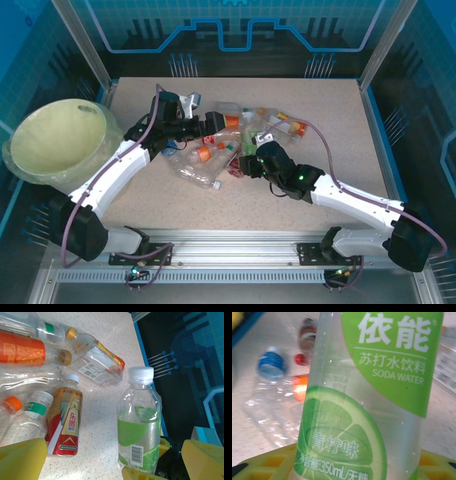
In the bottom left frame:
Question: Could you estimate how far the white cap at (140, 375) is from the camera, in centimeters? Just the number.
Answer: 16.6

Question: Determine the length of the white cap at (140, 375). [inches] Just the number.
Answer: 1.2

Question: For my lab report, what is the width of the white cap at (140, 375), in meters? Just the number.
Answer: 0.022

